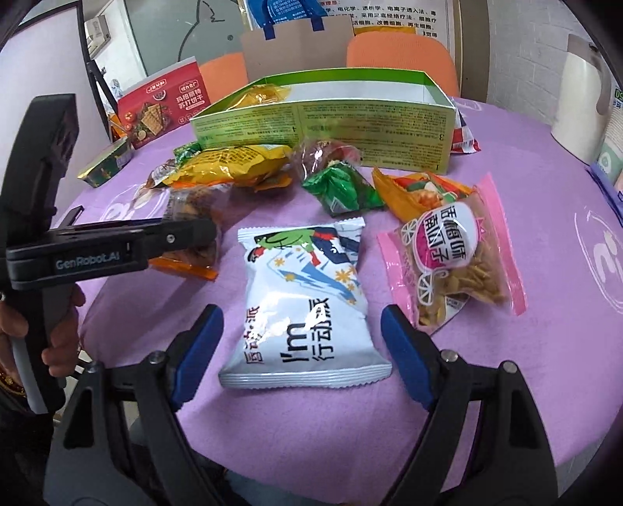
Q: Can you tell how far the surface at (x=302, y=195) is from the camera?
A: roughly 204 millimeters
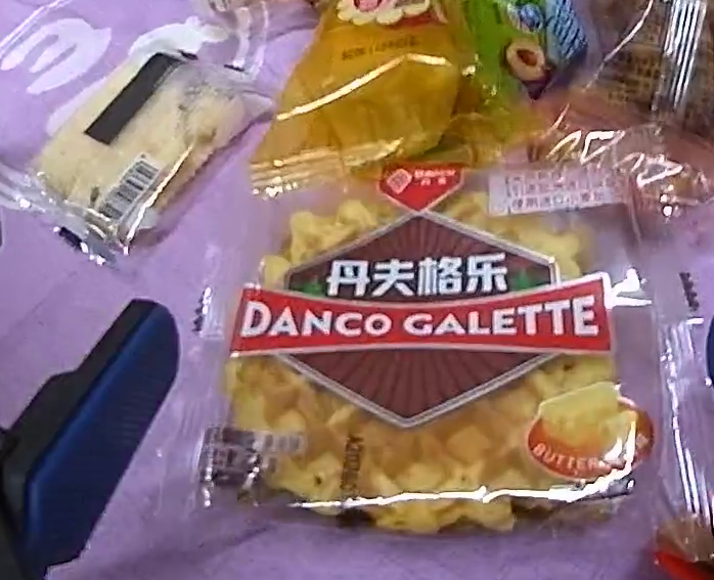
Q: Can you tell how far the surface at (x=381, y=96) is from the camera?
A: roughly 149 millimeters
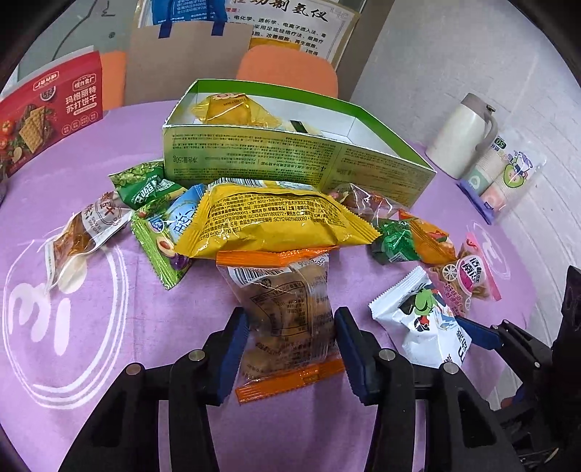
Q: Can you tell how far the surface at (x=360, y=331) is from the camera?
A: roughly 93 millimeters
